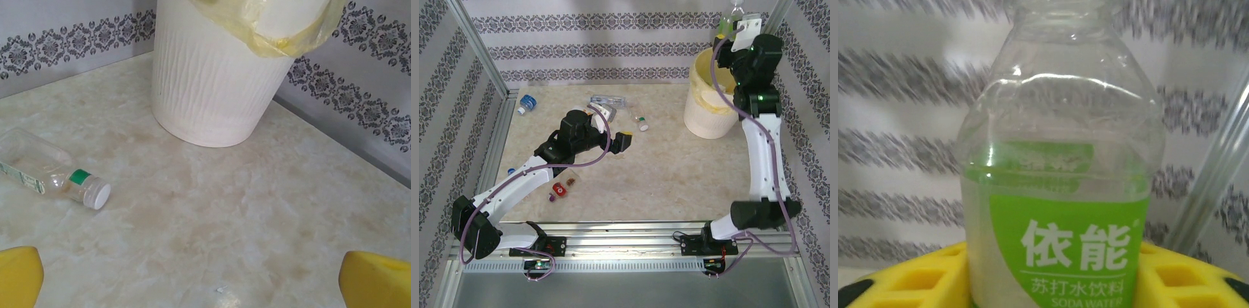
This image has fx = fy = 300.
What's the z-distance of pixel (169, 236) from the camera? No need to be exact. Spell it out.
Four hundred twelve millimetres
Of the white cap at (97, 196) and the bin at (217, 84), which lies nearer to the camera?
The white cap
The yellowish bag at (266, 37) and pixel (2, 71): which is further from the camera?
Pixel (2, 71)
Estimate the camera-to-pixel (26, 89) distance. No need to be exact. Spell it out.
Five hundred forty-one millimetres
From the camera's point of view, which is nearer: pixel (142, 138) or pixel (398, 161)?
Pixel (142, 138)
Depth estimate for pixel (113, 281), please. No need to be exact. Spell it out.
Three hundred fifty-three millimetres
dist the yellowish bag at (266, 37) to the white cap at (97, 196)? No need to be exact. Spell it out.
Two hundred ninety-seven millimetres
